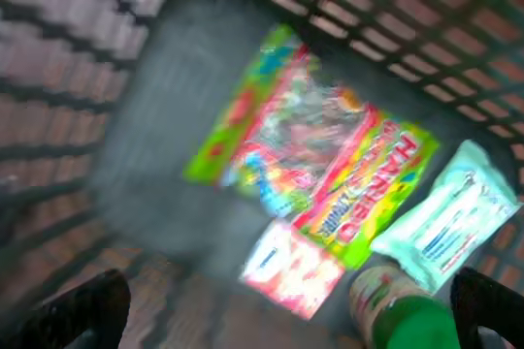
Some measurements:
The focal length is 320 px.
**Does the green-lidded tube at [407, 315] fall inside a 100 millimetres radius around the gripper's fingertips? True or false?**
false

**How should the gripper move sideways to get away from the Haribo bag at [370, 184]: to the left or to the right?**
left

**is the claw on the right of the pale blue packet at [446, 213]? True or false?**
false

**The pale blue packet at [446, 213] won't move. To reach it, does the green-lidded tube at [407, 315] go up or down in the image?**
up

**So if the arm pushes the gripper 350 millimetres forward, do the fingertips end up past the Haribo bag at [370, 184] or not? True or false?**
true

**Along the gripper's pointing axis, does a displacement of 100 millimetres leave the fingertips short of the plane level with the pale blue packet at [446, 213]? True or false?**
true

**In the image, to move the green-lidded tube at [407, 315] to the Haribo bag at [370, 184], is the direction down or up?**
up

